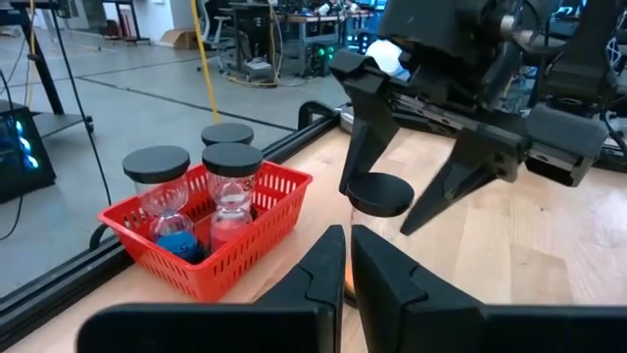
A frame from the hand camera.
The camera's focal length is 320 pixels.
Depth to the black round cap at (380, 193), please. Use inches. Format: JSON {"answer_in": 8.3}
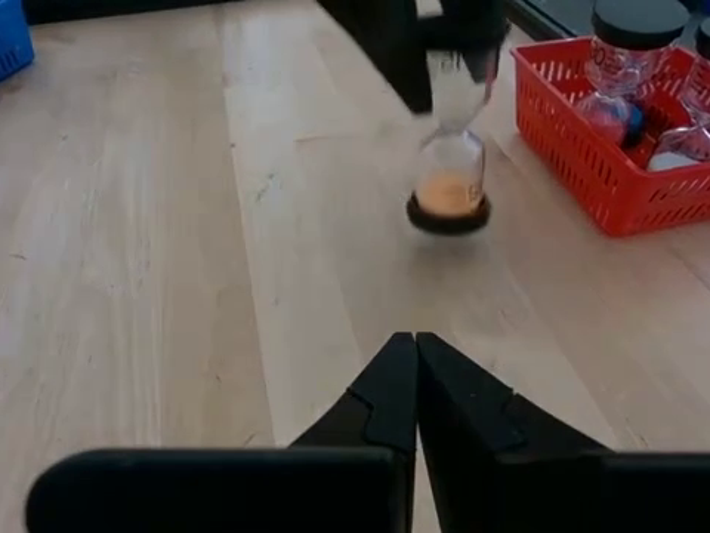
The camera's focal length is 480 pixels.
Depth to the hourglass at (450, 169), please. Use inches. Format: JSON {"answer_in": 9.7}
